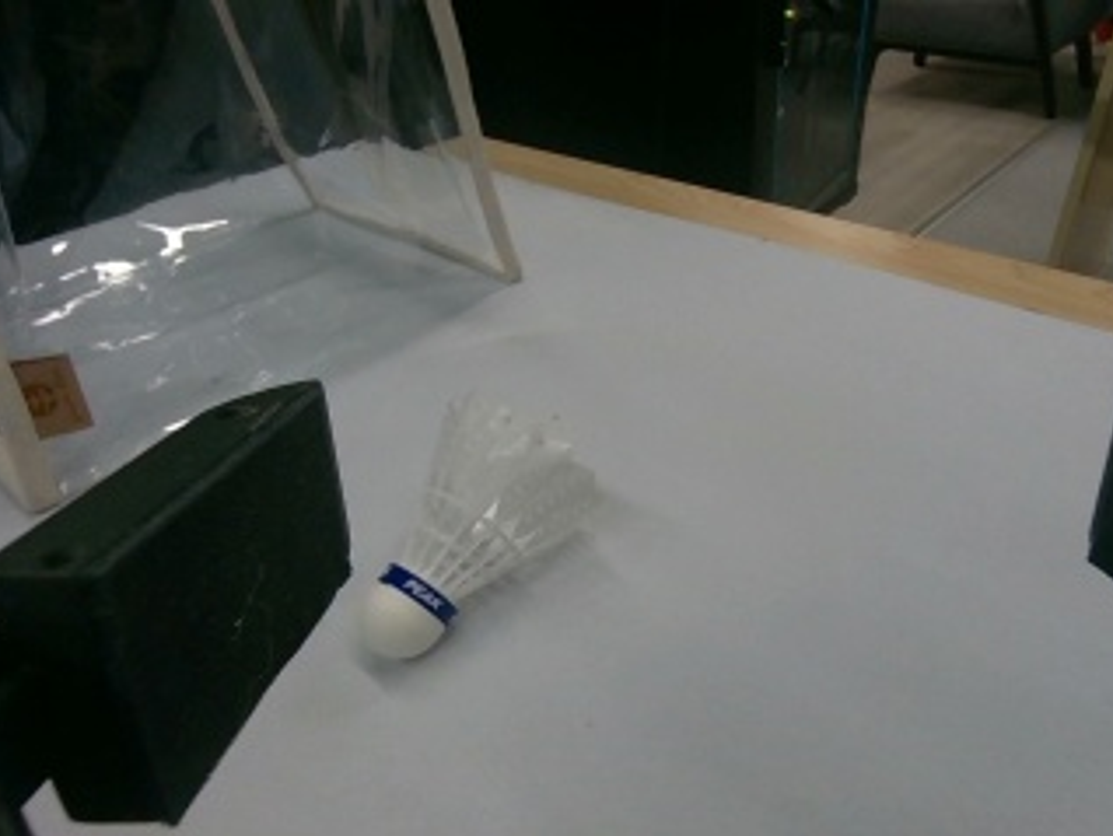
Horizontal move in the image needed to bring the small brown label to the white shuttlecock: right.
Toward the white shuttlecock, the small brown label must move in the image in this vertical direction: down.
